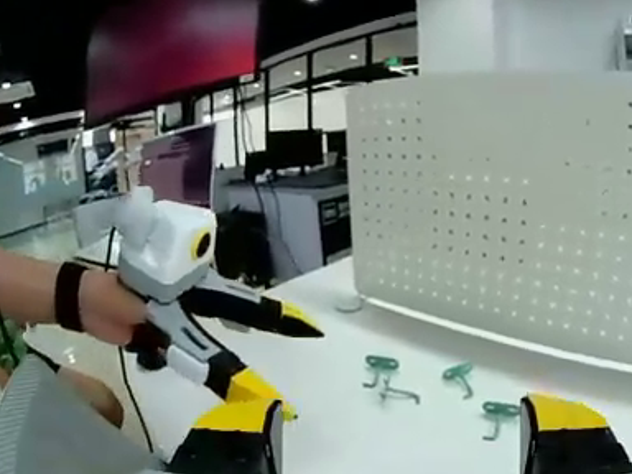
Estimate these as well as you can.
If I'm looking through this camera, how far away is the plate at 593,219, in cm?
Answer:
30.2 cm
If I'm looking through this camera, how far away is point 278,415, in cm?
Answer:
10.6 cm
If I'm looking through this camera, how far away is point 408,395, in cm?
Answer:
36.2 cm
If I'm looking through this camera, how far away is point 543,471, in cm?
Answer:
5.0 cm
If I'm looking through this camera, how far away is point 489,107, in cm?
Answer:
37.0 cm
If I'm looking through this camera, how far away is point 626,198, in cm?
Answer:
26.6 cm
